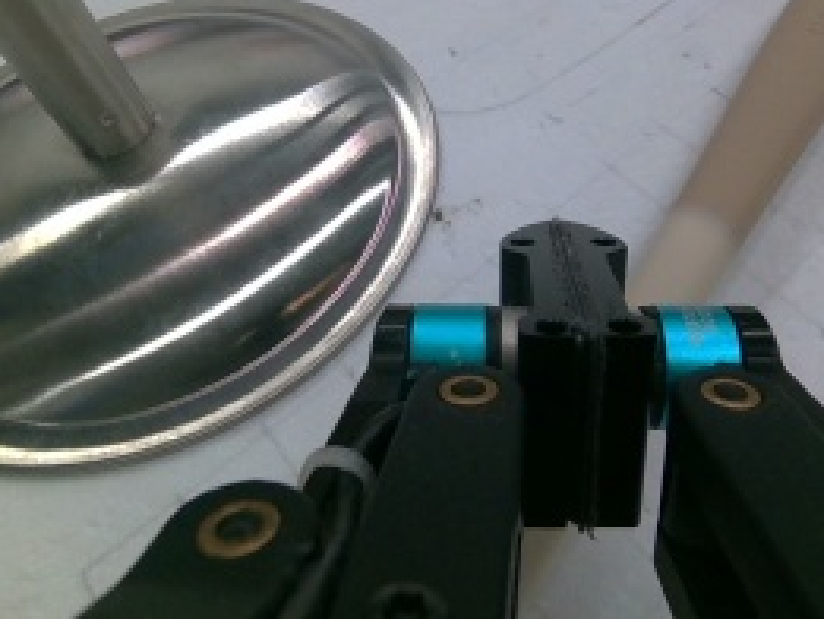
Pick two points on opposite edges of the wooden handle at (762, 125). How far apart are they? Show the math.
Physical span ≈ 2.0 cm
Endpoints: (728, 105), (804, 150)
Span in the image = √((804 − 728)² + (150 − 105)²) = 88 px
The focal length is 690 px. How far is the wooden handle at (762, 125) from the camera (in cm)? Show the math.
Depth = focal length × physical span / span in the image = 690 × 2.0 / 88 = 15.7 cm
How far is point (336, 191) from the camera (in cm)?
16.6
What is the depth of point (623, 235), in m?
0.158
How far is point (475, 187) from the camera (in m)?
0.169
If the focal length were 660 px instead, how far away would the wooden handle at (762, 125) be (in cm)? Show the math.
Depth = focal length × physical span / span in the image = 660 × 2.0 / 88 = 15.0 cm
